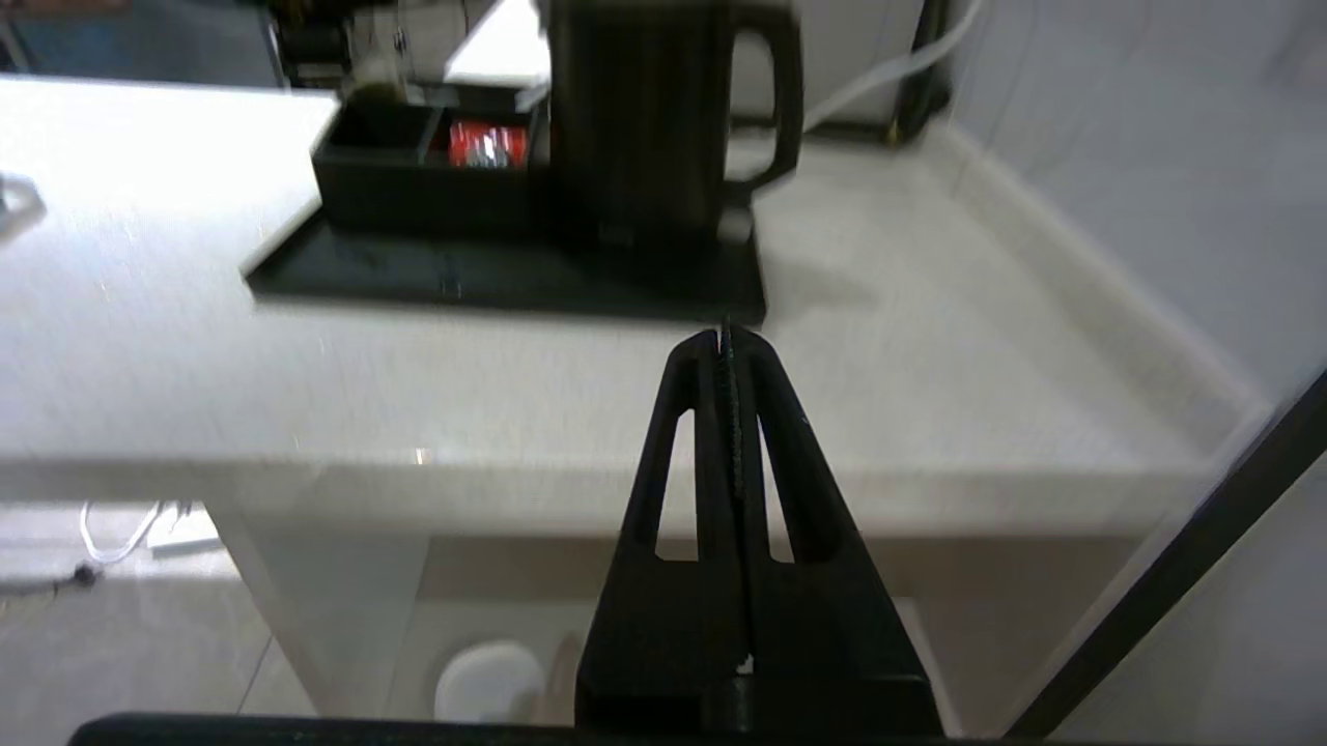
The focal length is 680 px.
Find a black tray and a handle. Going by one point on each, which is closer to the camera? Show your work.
Black tray: at (684, 286), depth ≈ 48.1 cm
Handle: at (785, 55), depth ≈ 43.3 cm
Depths: 43.3 < 48.1
Closer: handle
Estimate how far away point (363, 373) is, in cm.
39.4
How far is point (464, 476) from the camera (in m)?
0.343
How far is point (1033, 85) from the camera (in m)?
0.600
